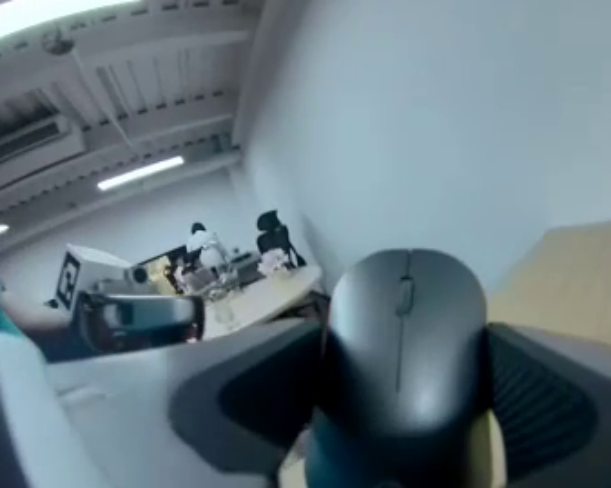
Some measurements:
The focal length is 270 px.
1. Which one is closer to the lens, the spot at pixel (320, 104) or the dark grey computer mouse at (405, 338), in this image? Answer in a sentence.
Depth-wise, of the spot at pixel (320, 104) and the dark grey computer mouse at (405, 338), the nearer is the dark grey computer mouse at (405, 338).
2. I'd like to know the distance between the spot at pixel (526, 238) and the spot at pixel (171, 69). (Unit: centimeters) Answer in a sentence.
As the crow flies, the spot at pixel (526, 238) to the spot at pixel (171, 69) is 351.4 cm.
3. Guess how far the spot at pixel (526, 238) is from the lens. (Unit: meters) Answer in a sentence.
The distance from the camera to the spot at pixel (526, 238) is 0.737 m.
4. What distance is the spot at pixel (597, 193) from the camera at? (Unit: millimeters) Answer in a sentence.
The distance between the lens and the spot at pixel (597, 193) is 453 mm.
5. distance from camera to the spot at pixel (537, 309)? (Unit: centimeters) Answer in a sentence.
The camera sees the spot at pixel (537, 309) at a depth of 39.6 cm.
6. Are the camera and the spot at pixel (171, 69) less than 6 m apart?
Yes.
